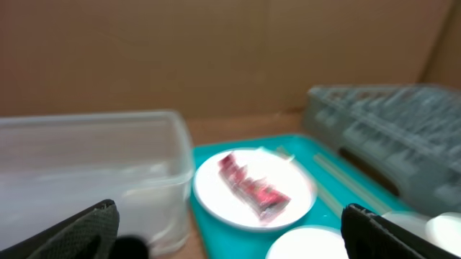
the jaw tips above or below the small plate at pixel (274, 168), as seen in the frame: below
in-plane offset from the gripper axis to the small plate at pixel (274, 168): right by 8.0 cm, then down by 18.3 cm
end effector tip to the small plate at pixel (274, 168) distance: 35.0 cm
